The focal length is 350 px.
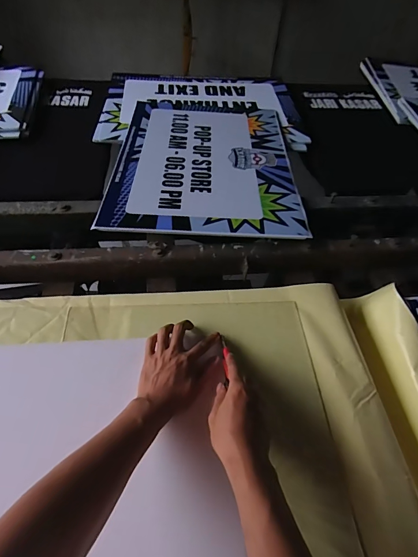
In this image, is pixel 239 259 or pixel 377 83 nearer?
pixel 239 259

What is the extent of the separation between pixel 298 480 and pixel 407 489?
14.6 cm

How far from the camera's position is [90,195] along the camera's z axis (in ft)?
3.218

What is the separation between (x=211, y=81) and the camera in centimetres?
115.7

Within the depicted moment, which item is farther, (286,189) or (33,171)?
(33,171)

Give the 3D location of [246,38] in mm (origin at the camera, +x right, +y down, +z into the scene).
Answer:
(252, -1603, 2302)

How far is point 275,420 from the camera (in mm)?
530

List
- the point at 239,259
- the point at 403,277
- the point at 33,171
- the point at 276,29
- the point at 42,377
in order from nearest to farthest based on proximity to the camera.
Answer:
1. the point at 42,377
2. the point at 239,259
3. the point at 403,277
4. the point at 33,171
5. the point at 276,29

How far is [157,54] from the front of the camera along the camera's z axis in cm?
239.9

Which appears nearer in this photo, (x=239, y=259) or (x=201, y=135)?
(x=239, y=259)

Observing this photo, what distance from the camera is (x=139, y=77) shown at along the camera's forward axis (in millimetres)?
1136

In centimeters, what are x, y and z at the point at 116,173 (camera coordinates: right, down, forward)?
(-21.3, -24.1, 79.4)

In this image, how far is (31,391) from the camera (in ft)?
1.845

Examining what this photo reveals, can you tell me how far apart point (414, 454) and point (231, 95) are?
1070 mm

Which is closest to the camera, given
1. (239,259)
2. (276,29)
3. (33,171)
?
(239,259)

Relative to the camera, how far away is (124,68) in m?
2.454

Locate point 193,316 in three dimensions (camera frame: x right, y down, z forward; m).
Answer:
(-0.028, 0.068, 0.621)

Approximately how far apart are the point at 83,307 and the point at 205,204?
321 mm

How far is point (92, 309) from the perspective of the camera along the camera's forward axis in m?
0.627

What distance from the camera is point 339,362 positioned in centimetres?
58.1

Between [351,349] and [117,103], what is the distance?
3.114 ft

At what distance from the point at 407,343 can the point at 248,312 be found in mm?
286

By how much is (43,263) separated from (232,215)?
1.232ft
